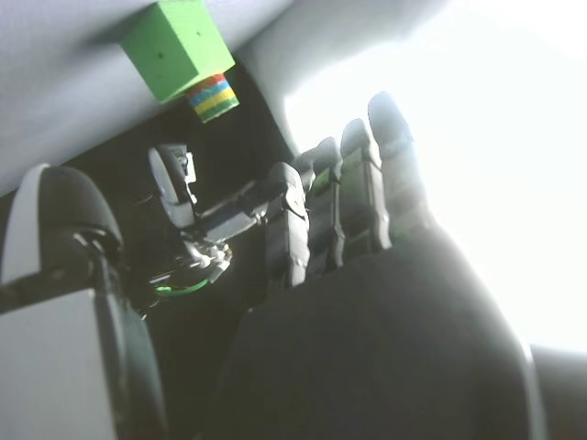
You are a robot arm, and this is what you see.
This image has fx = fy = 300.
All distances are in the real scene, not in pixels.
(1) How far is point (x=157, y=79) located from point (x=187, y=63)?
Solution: 4.0 centimetres.
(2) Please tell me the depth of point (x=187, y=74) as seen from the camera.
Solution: 26.2 centimetres.
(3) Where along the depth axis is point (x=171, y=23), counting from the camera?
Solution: 24.2 centimetres.
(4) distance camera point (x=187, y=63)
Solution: 25.6 centimetres.
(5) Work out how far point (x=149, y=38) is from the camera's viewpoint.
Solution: 25.5 centimetres.
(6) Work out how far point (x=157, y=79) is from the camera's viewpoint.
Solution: 27.5 centimetres.
